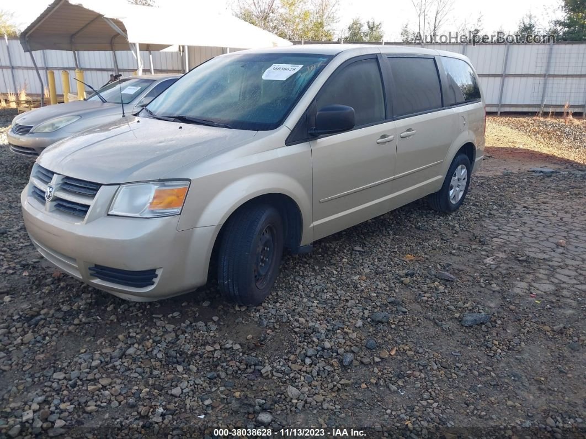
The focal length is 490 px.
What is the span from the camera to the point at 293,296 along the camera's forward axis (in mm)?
3842

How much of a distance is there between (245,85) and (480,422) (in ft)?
9.79

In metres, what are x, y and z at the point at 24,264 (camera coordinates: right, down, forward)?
(-2.30, 0.39, 4.18)

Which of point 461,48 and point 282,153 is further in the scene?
point 461,48

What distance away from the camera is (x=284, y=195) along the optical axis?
11.9 ft

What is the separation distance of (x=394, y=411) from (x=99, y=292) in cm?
235

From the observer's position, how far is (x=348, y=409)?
2.67m

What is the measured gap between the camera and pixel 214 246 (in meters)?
3.40

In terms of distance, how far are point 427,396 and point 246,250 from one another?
4.73 feet

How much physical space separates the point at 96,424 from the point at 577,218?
5.80m

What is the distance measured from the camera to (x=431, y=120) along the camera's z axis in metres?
5.08

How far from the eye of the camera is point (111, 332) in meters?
3.27

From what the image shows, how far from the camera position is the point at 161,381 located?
9.32 feet

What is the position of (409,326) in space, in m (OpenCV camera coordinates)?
(0.84, 0.77, 3.51)

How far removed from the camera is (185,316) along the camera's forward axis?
349cm

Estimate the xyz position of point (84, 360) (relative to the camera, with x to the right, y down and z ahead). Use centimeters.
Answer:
(-127, 86, 296)

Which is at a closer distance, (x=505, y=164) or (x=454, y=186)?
(x=454, y=186)

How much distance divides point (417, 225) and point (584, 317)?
2175 millimetres

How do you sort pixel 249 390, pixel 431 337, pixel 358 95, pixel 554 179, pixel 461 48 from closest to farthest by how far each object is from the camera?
pixel 249 390
pixel 431 337
pixel 358 95
pixel 554 179
pixel 461 48

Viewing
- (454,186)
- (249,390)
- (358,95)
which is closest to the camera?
(249,390)

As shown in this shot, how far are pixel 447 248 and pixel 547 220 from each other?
1.81 meters

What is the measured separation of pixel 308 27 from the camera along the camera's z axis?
30.1 m

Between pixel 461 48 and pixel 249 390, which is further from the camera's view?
pixel 461 48
